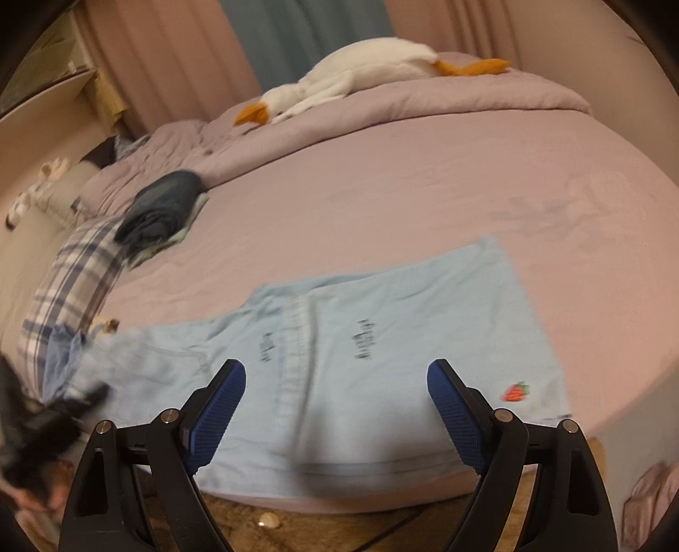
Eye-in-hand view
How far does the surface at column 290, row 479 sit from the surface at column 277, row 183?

Approx. 47.6 centimetres.

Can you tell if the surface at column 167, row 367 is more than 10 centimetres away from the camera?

Yes.

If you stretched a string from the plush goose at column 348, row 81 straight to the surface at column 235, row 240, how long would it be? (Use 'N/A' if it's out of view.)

Approx. 56.5 centimetres.

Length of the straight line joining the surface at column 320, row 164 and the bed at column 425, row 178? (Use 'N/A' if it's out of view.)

Approx. 22.3 centimetres.

